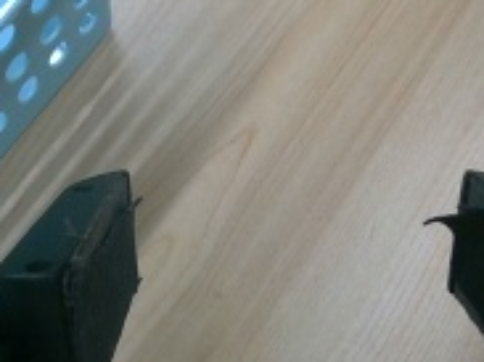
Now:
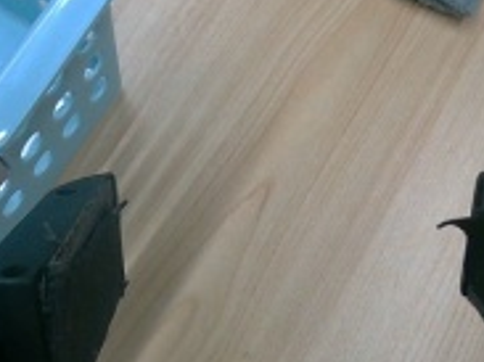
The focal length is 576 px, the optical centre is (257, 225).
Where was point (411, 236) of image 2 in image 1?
[389, 190]
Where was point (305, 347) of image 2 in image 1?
[278, 291]
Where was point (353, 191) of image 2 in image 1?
[334, 143]
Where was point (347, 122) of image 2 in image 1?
[333, 77]
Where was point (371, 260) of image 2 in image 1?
[348, 211]
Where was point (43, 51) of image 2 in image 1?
out of view
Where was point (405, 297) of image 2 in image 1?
[380, 249]
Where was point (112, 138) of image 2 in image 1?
[99, 76]
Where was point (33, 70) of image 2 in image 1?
out of view
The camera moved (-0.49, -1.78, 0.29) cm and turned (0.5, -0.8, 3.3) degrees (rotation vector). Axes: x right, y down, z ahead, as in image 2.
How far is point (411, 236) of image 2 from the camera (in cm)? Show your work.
Match in image 1: (389, 190)
Lens distortion: small
With the camera's turn undone = (389, 190) rotated by (-0.5, 0.8, -3.3) degrees = (395, 187)
Parallax in y = 187 - 236 = -49 px
Pixels from centre = 187 - 225 = -38 px
Depth = (focal length * move down - pixels from centre * move ahead) / parallax = (576 * (-1.78) - (-38) * 0.29) / (-49) = (-1025.28 - (-11.02)) / (-49) = -1014.26 / (-49) = 20.7 cm
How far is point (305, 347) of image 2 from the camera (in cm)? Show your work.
Match in image 1: (278, 291)
Lens distortion: small
With the camera's turn undone = (278, 291) rotated by (-0.5, 0.8, -3.3) degrees = (290, 295)
Parallax in y = 295 - 347 = -52 px
Pixels from centre = 295 - 225 = 70 px
Depth = (focal length * move down - pixels from centre * move ahead) / parallax = (576 * (-1.78) - 70 * 0.29) / (-52) = (-1025.28 - 20.3) / (-52) = -1045.58 / (-52) = 20.1 cm
